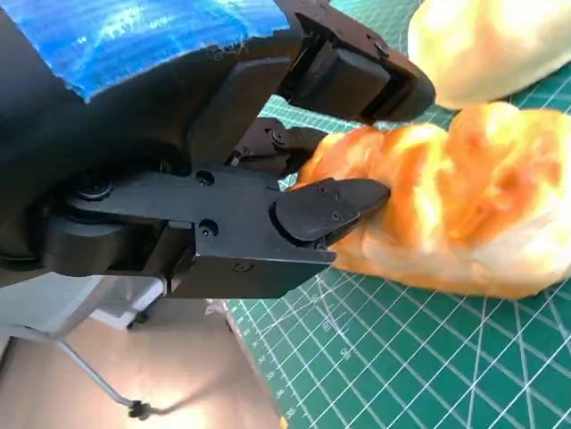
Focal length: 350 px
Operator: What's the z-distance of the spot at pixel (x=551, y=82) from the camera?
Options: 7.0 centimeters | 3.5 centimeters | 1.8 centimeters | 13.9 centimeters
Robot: 13.9 centimeters
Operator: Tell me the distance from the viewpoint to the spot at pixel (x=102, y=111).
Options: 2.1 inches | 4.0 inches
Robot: 2.1 inches
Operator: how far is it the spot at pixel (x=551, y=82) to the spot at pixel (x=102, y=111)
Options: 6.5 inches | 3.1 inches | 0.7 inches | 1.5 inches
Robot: 6.5 inches
